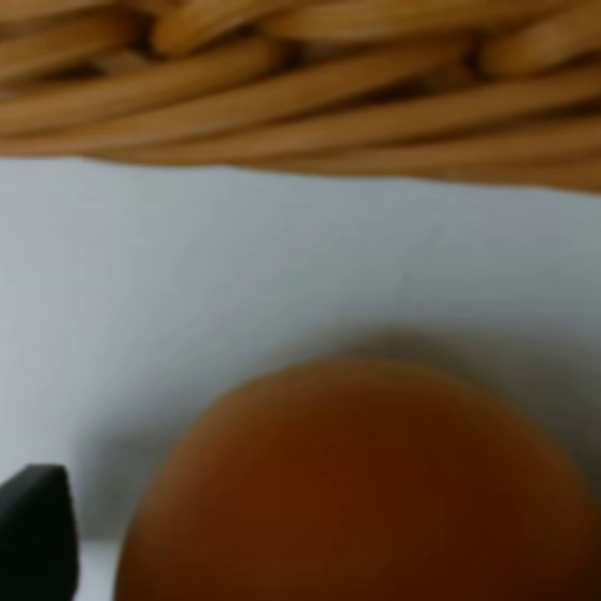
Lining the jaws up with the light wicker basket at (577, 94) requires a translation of 32mm right and 60mm up.
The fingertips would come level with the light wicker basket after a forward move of 15mm.
